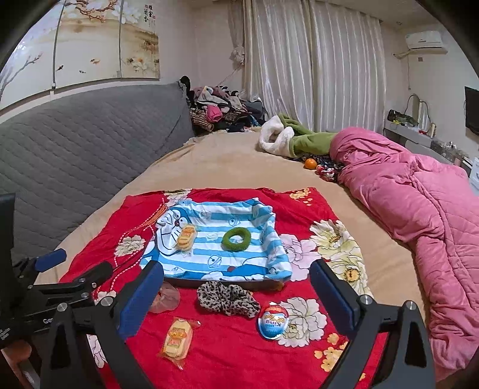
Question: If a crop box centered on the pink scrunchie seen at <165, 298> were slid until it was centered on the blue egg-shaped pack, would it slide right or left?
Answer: right

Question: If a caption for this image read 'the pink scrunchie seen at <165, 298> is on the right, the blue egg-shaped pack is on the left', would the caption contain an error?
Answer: yes

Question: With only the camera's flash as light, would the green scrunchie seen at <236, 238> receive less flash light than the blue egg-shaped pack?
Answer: yes

